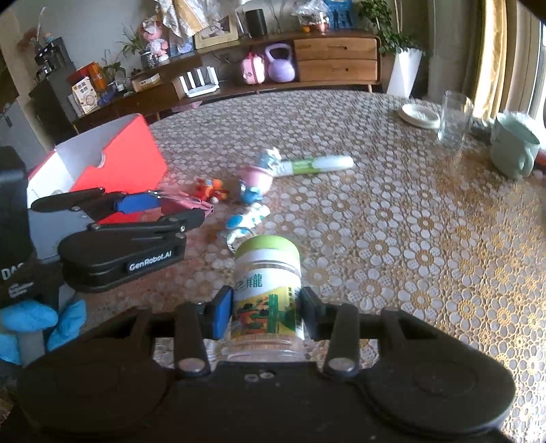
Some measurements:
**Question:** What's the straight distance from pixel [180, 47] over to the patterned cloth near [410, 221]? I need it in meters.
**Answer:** 1.961 metres

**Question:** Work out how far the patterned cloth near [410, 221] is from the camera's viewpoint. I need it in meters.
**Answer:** 0.239 metres

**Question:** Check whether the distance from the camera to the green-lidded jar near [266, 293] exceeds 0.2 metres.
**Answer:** no

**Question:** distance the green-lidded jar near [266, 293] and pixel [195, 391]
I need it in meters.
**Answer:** 0.079 metres

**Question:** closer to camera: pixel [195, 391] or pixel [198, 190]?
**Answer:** pixel [195, 391]

